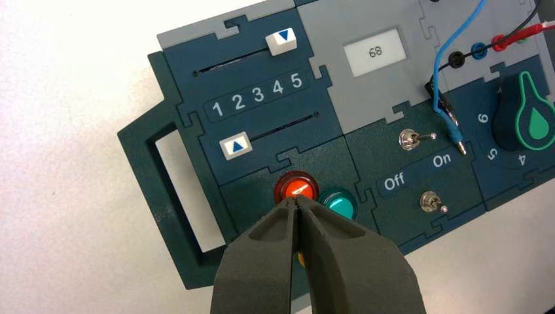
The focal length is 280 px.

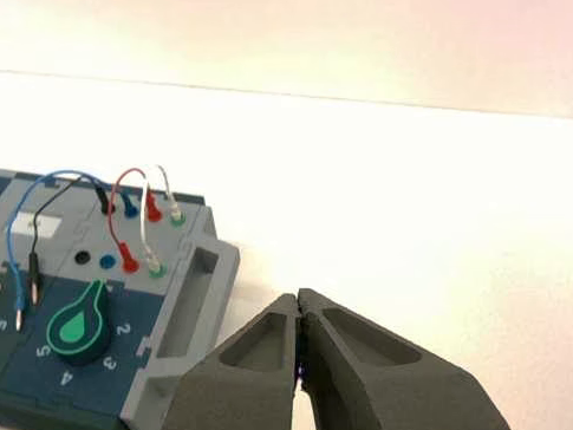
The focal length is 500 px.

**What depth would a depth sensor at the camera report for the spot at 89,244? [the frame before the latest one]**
It's 26.2 cm away.

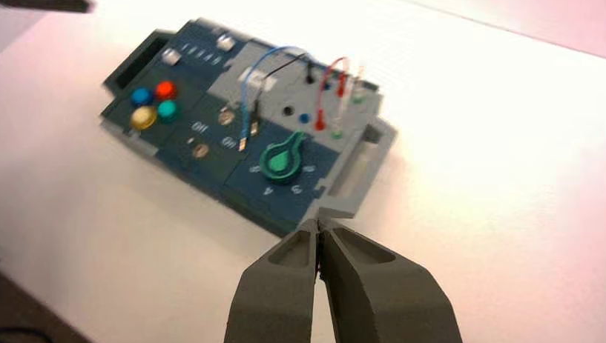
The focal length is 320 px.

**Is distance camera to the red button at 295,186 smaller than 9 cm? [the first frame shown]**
No

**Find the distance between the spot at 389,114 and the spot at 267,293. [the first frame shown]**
approx 19.1 cm

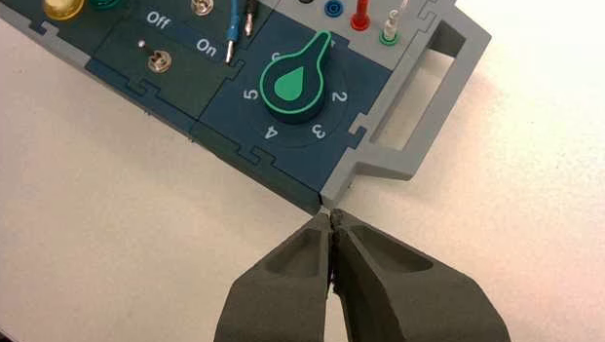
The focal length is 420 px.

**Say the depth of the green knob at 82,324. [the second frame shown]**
Looks like 36.7 cm.

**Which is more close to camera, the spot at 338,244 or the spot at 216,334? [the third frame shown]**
The spot at 338,244 is closer to the camera.

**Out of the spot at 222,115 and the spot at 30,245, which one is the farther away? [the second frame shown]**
The spot at 222,115 is further.

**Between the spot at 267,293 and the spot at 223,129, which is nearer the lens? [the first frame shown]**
The spot at 267,293 is closer to the camera.

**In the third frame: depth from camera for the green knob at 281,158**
34.9 cm from the camera.

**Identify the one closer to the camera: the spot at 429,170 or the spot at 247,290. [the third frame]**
The nearer one is the spot at 247,290.

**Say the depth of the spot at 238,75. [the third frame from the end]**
Roughly 70.3 cm.

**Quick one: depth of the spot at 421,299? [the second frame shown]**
About 50.2 cm from the camera.

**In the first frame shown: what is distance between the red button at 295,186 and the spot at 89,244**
Straight line: 20.6 cm.

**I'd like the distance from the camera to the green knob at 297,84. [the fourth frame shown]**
I'd estimate 26.8 cm.

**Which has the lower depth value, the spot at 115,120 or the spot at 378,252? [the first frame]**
The spot at 378,252, I think.

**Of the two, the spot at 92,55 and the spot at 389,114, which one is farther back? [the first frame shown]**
The farther one is the spot at 92,55.

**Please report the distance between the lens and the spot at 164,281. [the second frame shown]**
Maybe 41.6 cm.

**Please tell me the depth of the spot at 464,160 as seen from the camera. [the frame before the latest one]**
I'd estimate 45.4 cm.

